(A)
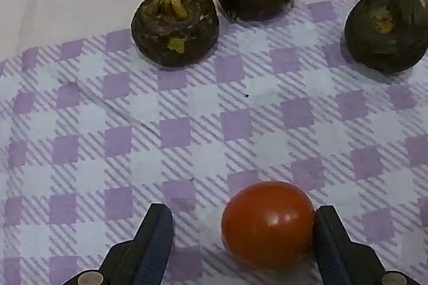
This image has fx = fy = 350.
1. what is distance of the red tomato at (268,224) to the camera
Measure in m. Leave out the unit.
0.103
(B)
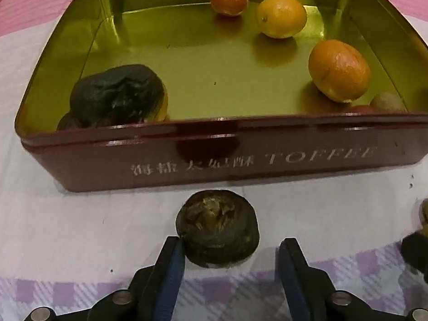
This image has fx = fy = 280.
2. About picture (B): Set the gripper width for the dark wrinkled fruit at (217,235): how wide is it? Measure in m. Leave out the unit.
0.034
